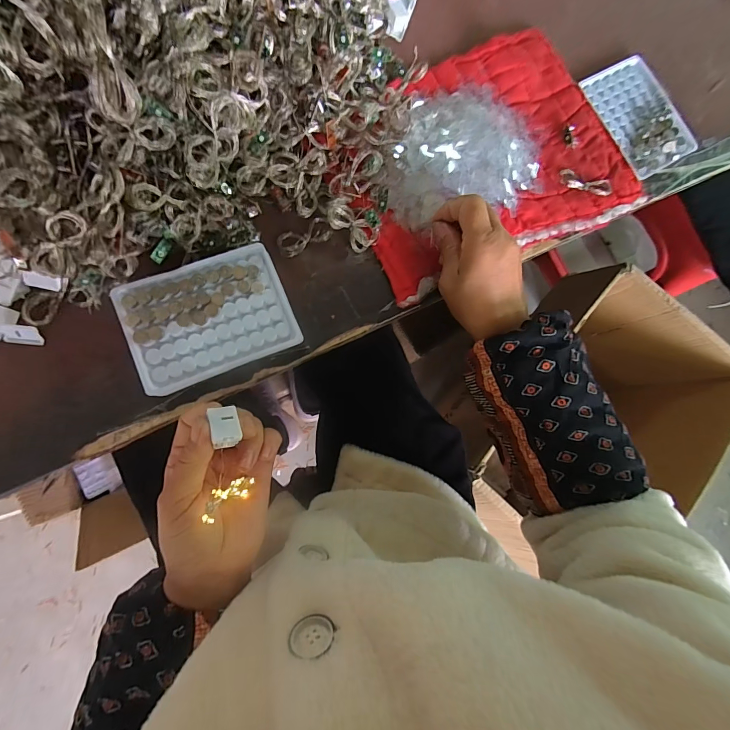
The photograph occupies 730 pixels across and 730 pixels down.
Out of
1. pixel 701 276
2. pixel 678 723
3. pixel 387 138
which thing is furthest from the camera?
pixel 701 276

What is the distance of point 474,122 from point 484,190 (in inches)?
2.54

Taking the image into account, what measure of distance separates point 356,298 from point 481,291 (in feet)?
0.383

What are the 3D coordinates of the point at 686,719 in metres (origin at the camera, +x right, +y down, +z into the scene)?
(0.124, 0.136, 0.140)

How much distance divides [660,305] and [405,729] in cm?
77.7

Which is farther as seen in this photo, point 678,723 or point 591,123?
point 591,123

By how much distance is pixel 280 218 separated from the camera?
0.346 m

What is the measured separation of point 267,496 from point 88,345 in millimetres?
204

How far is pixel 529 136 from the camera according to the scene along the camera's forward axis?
0.389m

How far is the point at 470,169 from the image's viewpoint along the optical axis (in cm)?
35.8

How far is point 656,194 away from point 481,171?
216mm

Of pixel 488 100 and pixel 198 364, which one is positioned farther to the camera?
pixel 488 100

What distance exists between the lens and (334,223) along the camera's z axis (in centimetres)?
33.8

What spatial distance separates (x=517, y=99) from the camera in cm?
39.5

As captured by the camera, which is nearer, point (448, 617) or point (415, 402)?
point (448, 617)

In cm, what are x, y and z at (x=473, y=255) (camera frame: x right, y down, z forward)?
(8.6, -8.6, 28.7)

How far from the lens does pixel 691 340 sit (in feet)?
2.190

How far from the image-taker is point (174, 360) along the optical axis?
0.300m

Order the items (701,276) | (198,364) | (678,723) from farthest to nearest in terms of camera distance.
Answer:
(701,276), (198,364), (678,723)

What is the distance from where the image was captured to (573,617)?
18.2cm

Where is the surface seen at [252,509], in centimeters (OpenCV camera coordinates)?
(-8.5, 10.9, 27.4)

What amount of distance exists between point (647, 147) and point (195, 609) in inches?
24.15

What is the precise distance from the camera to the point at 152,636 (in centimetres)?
22.9
